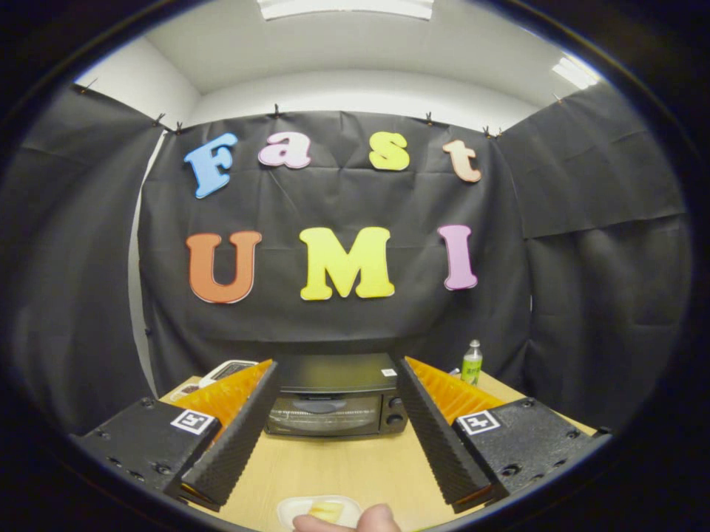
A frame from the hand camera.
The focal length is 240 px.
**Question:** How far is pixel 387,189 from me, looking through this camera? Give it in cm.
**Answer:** 93.7 centimeters.

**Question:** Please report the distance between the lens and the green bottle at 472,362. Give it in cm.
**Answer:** 58.0 centimeters.

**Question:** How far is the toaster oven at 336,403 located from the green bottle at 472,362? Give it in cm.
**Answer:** 42.5 centimeters.

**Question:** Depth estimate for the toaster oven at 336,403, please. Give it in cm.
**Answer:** 39.3 centimeters.

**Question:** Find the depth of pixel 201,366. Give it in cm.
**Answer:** 69.7 centimeters.

